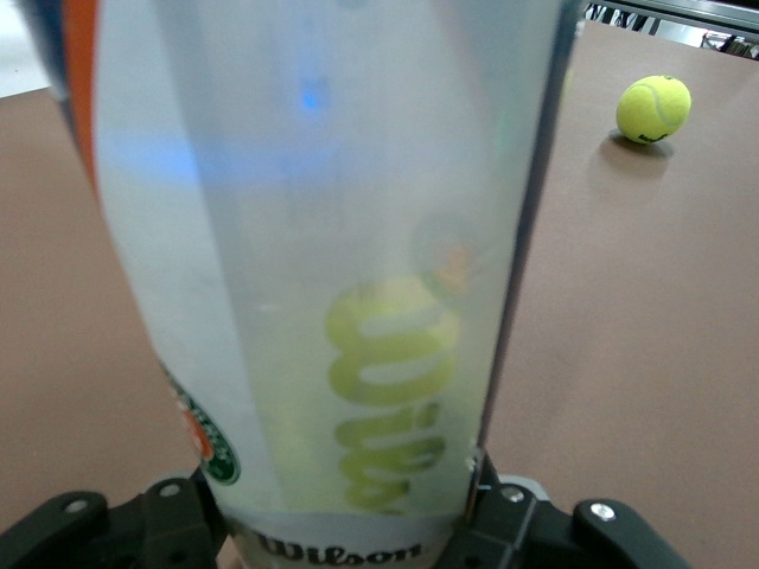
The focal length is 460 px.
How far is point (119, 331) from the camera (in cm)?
24.3
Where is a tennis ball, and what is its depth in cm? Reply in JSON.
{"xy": [655, 106], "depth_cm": 44.8}
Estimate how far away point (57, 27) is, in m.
0.053
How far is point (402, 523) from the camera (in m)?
0.101
